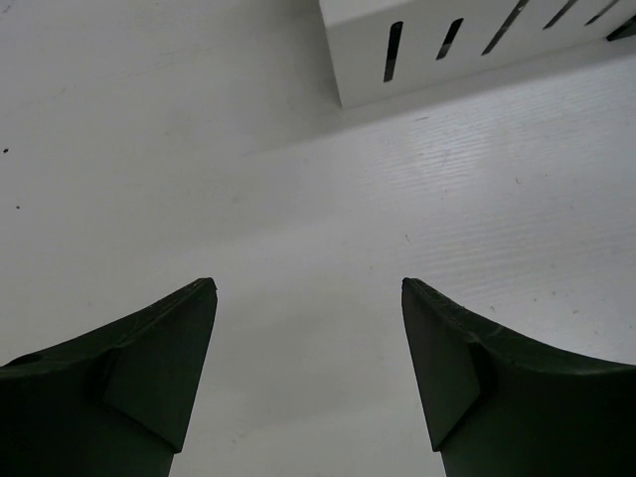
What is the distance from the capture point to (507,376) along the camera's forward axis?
0.214ft

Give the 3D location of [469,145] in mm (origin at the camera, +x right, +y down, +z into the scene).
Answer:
(108, -71, 280)

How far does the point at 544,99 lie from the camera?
0.27 meters

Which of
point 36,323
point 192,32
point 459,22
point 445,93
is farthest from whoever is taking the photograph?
point 36,323

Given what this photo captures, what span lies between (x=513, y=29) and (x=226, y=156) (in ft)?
0.68

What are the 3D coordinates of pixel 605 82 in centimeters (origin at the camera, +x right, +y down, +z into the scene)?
(19.8, -11.2, 26.8)

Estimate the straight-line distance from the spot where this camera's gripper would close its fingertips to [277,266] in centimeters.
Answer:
15.4

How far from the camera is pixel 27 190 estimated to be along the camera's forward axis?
323 mm

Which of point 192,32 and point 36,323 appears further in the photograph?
point 36,323

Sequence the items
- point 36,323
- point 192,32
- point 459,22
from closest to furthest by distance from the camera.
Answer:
1. point 459,22
2. point 192,32
3. point 36,323

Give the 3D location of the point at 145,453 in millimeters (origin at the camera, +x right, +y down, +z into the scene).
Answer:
(-42, 50, 92)

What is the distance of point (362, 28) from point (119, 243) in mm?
251

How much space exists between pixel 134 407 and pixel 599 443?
87 millimetres

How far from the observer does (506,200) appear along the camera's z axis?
279mm

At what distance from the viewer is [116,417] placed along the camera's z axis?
7.9 centimetres

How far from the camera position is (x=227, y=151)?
0.30 meters

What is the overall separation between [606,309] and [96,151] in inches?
16.05

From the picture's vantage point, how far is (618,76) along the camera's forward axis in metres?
0.27

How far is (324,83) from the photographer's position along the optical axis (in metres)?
0.29

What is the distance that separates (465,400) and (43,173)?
0.37 meters

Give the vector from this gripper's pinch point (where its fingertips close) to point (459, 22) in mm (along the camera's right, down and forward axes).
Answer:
(74, -125, 39)

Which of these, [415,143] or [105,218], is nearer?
[415,143]

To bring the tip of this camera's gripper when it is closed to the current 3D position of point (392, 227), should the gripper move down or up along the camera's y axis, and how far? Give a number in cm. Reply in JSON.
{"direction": "up", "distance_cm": 2.9}

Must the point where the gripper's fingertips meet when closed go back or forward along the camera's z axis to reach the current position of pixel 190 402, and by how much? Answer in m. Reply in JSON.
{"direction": "back", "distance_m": 0.027}

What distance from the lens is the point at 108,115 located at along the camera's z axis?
31.2 centimetres
